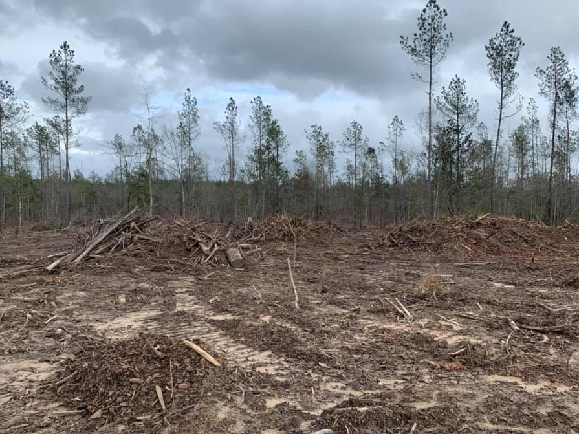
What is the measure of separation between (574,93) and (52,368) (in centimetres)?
3346

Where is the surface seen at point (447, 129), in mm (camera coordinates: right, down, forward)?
(11266, -6284, 28843)

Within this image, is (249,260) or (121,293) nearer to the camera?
(121,293)

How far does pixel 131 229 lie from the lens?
42.3 ft

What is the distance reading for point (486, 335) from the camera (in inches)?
209

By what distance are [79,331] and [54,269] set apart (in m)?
5.30

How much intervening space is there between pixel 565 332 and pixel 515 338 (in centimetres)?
81

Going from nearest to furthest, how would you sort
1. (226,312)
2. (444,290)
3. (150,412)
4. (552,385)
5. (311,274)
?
(150,412) → (552,385) → (226,312) → (444,290) → (311,274)

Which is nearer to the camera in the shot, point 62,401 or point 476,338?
point 62,401

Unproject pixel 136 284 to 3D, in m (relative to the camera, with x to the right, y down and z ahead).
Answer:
(-3.47, 1.53, 9.09)

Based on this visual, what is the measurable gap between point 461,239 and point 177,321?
11.7 m

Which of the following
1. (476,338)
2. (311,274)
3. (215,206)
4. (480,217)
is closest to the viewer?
(476,338)

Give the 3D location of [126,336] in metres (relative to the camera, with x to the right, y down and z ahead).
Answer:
(-2.22, 1.62, 5.45)

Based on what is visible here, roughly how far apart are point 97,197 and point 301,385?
48030 millimetres

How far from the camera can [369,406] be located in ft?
10.9

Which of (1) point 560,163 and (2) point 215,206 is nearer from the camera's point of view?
(1) point 560,163

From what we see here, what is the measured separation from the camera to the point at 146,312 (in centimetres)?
684

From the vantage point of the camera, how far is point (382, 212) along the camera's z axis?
41.4 metres

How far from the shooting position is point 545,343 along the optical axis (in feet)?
16.4

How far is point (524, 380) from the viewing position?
399cm

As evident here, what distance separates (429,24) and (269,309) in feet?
79.7

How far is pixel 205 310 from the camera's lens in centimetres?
692

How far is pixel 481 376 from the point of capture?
13.5ft
